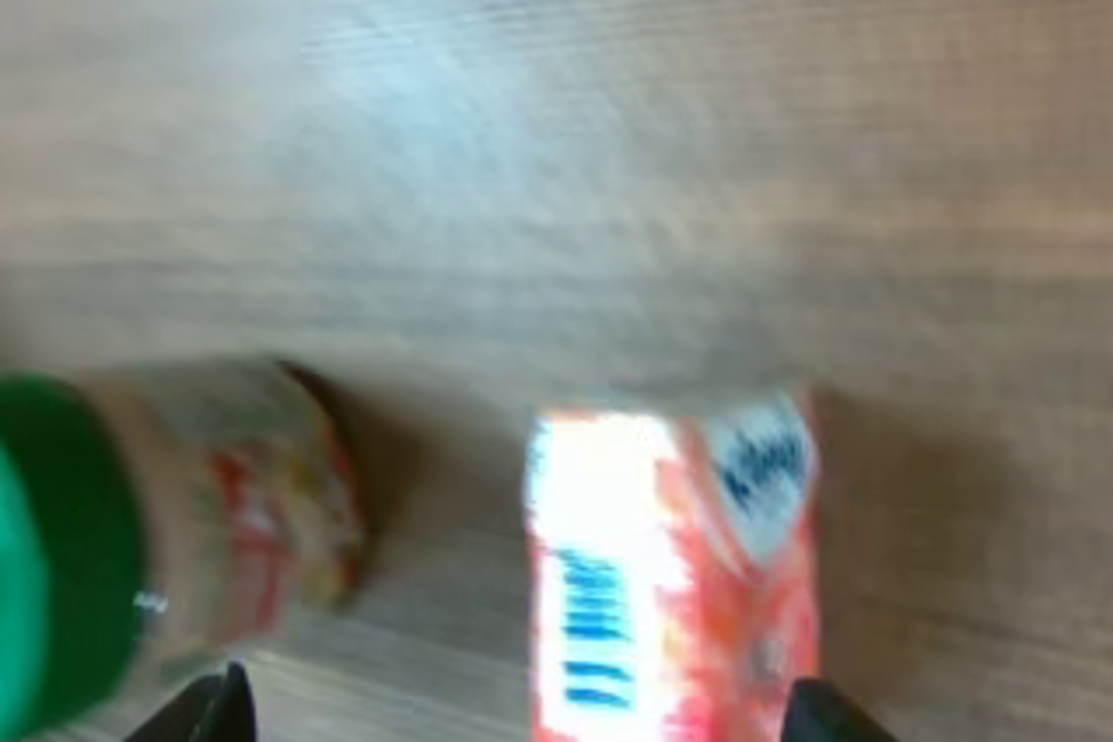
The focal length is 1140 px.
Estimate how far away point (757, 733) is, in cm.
17.0
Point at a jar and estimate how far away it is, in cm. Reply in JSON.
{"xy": [92, 523], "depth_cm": 18.9}
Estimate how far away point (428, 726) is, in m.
0.244
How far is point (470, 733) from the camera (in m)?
0.239
